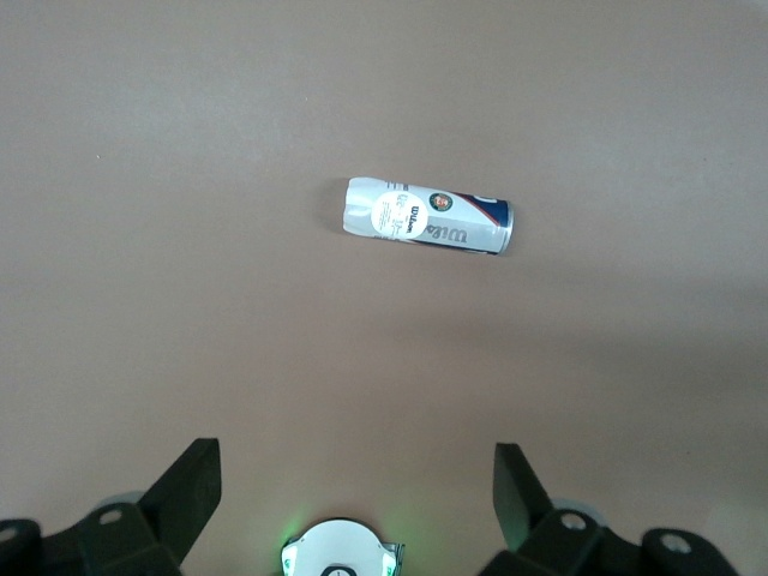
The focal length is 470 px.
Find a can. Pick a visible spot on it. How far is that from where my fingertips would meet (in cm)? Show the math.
Where the fingertips would meet: at (358, 469), depth: about 16.4 cm
Can: at (388, 210), depth: about 57.7 cm
Forward = object depth - fingertip depth = 57.7 - 16.4 = 41.3 cm
Right of the fingertips: about 1.1 cm
Down from the fingertips: about -16.5 cm
Straight-line distance = sqrt(forward^2 + right^2 + down^2) = sqrt(41.3^2 + 1.1^2 + (-16.5)^2) = 44.5 cm
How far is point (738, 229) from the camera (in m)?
0.678
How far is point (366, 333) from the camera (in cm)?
69.0
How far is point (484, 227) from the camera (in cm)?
58.7
